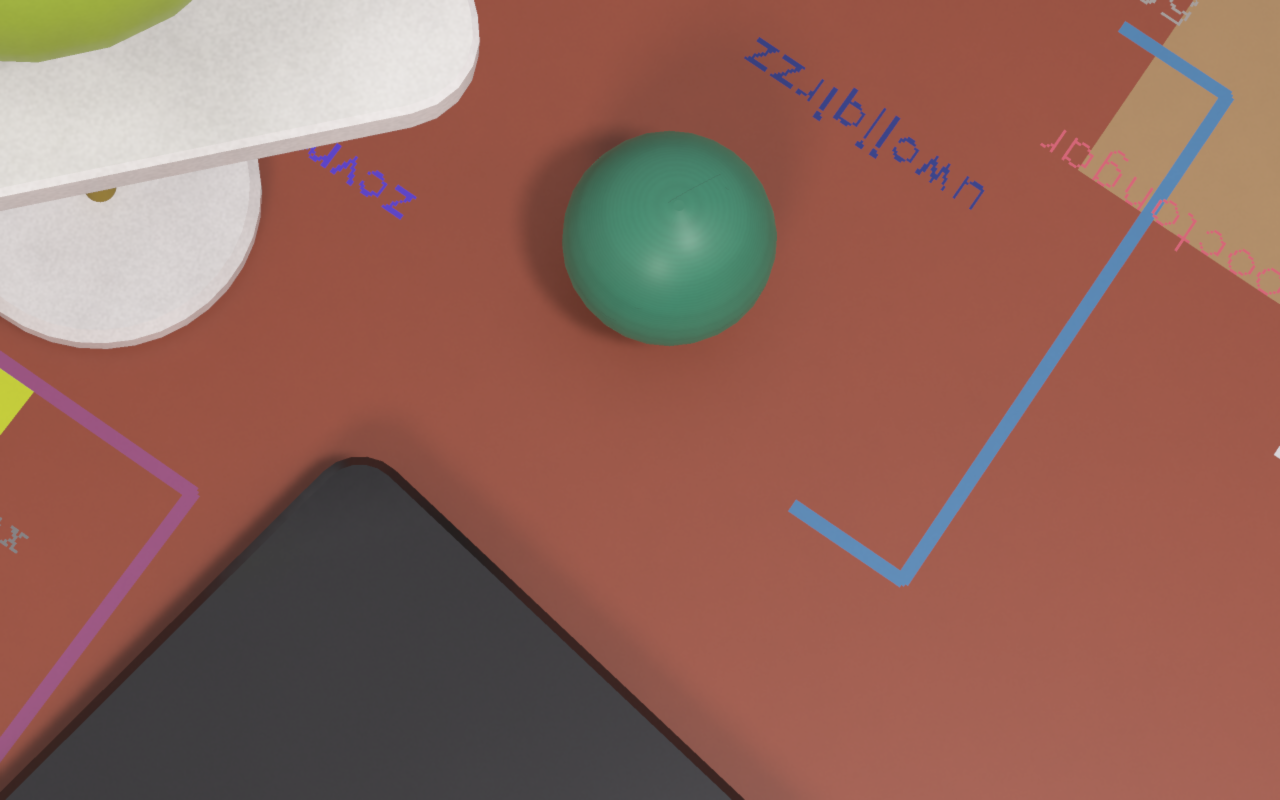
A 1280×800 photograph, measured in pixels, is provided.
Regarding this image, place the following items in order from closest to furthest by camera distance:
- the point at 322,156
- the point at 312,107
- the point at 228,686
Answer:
the point at 312,107, the point at 228,686, the point at 322,156

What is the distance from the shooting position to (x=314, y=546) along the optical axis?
547mm

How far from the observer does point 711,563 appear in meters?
0.56

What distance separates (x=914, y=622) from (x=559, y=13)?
0.14 meters

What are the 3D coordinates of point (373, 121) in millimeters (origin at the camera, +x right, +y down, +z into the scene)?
(-39, -41, 438)

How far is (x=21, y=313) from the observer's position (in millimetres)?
558

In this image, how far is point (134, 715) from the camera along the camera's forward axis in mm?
537

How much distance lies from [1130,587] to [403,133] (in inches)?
6.45

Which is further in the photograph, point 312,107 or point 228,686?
point 228,686

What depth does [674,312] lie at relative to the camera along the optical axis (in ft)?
1.79

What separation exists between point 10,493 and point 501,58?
126 millimetres

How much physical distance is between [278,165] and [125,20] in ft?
0.58

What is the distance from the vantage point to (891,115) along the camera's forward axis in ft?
1.93

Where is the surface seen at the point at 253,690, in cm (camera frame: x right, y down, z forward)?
(-6.9, 5.2, 54.0)

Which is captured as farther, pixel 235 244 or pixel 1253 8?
pixel 1253 8

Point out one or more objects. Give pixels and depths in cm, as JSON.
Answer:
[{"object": "ball", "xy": [669, 238], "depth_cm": 53.9}]

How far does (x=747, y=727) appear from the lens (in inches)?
21.94

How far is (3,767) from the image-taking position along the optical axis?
0.55 m
